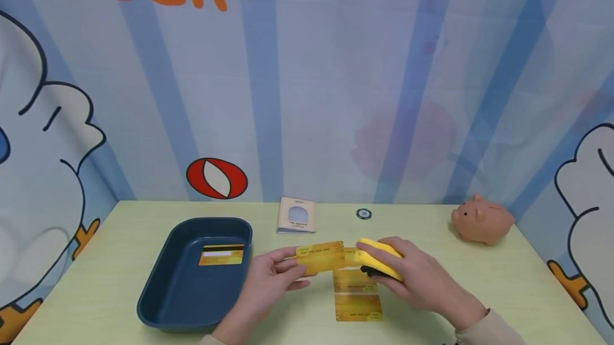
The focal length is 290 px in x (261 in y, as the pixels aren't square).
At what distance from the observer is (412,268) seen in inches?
16.69

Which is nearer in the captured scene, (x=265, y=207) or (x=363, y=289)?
(x=363, y=289)

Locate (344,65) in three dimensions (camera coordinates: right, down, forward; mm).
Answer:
(69, -214, 534)

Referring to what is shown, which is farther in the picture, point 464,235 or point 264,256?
point 464,235

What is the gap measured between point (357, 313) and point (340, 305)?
34mm

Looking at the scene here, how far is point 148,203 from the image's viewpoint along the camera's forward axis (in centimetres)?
71.9

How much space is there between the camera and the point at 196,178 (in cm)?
70.6

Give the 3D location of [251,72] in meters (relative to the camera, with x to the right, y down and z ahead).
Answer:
(-0.100, -0.199, 0.541)

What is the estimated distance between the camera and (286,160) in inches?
26.48

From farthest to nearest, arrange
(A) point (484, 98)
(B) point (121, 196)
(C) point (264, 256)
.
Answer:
(B) point (121, 196)
(A) point (484, 98)
(C) point (264, 256)

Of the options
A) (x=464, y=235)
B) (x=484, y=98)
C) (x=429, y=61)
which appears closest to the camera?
(x=429, y=61)

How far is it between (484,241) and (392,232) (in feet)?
0.684

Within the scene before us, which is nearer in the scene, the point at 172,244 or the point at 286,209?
the point at 172,244

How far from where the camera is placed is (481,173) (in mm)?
713

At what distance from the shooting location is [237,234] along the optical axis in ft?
2.073

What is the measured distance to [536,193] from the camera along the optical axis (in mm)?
652

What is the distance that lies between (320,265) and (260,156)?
305mm

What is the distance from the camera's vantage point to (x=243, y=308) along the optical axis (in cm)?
39.9

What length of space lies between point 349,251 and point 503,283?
334 mm

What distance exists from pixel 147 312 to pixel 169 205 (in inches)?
11.72

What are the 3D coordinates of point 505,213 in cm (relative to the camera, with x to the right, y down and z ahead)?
(43.7, 9.9, 62.7)

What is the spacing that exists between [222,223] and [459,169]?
1.884 feet

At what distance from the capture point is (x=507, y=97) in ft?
1.939
